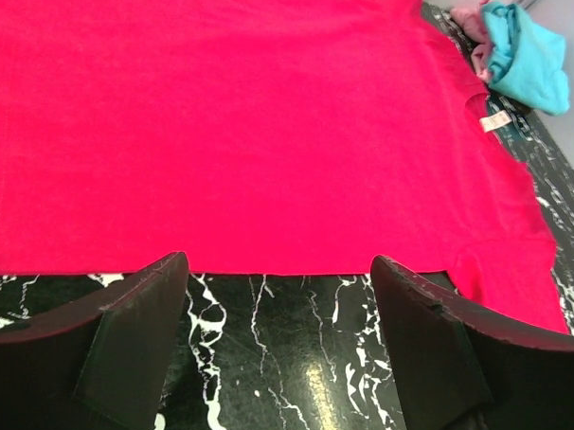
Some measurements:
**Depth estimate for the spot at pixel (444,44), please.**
65 centimetres

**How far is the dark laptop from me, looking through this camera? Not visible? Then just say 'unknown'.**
unknown

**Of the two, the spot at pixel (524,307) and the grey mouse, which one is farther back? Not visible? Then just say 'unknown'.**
unknown

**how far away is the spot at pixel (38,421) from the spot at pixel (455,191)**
47 centimetres

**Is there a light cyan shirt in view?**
yep

